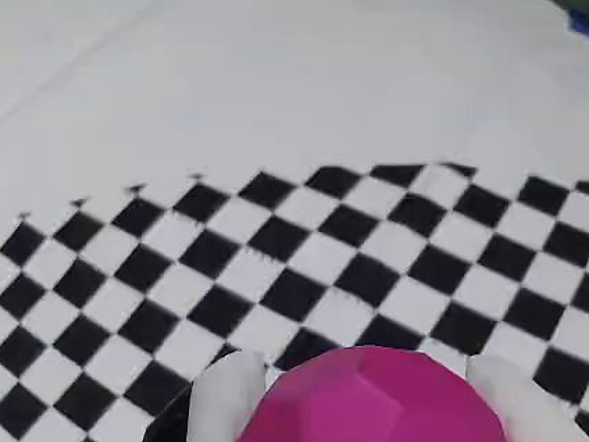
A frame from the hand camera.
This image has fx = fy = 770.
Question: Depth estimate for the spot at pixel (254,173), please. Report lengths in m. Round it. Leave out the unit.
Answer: 0.33

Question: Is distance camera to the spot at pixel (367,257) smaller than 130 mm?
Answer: no

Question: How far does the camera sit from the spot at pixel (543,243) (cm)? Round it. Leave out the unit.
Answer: 29

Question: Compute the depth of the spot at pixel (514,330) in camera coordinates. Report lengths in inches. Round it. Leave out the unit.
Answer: 11

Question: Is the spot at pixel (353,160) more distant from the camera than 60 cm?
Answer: no

